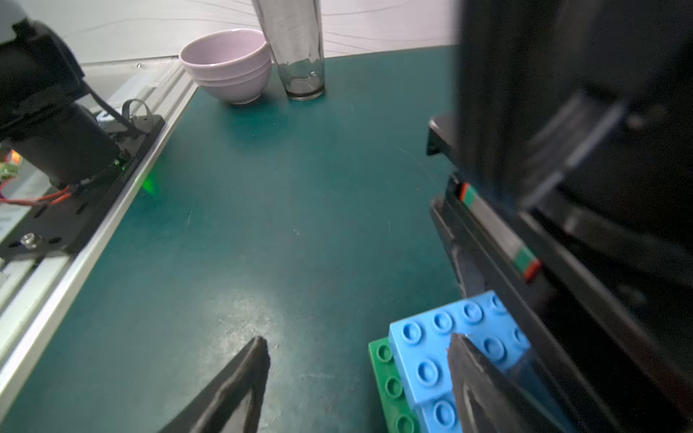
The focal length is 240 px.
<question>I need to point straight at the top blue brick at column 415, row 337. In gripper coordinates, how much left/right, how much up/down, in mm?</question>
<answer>Go 30 millimeters right and 22 millimeters down.</answer>
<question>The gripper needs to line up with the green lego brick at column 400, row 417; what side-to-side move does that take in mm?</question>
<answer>Something like 21 millimeters right.</answer>
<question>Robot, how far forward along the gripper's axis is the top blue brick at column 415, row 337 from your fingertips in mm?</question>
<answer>Close to 25 millimeters.</answer>
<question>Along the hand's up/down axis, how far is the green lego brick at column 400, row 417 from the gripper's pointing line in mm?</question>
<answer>I'd say 50 millimeters down.</answer>
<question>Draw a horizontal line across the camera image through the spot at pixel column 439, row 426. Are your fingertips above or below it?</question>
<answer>The fingertips appear above the spot at pixel column 439, row 426 in the camera image.</answer>
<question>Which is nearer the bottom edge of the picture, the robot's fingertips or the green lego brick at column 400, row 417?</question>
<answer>The green lego brick at column 400, row 417 is closer to the bottom edge than the robot's fingertips.</answer>
